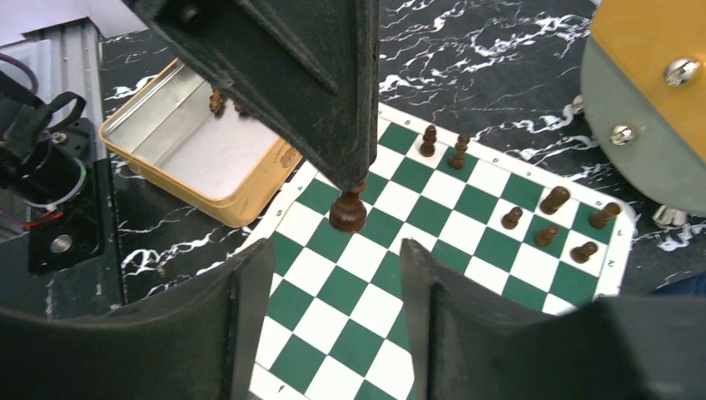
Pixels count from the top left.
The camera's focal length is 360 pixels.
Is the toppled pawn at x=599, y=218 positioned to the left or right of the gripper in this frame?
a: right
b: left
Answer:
a
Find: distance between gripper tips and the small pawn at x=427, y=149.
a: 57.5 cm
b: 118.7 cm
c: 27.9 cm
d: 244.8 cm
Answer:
c
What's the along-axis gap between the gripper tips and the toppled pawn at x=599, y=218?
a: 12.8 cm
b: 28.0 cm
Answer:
a
